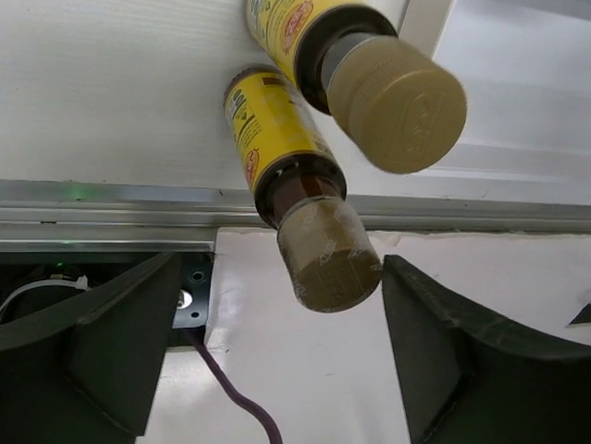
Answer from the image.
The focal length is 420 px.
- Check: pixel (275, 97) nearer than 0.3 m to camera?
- Yes.
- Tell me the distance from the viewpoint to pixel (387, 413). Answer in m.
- 0.508 m.
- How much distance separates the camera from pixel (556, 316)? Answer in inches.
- 18.1 in.
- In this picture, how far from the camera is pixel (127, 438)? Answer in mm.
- 105 mm.
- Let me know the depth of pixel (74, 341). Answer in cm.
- 8.0 cm.
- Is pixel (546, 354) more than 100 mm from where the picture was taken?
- No.
